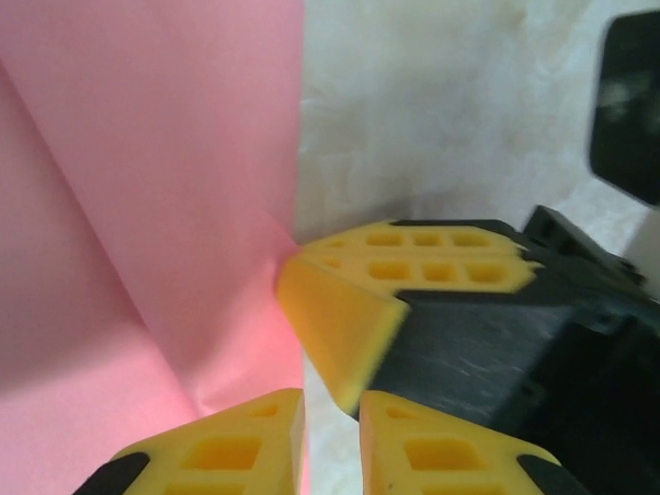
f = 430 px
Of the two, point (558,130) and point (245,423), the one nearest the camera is point (245,423).
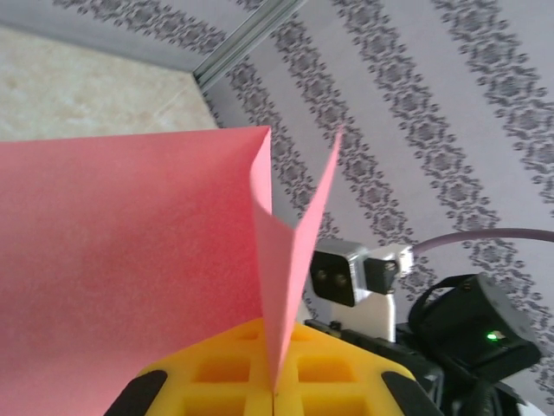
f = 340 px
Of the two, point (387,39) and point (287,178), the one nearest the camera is point (387,39).
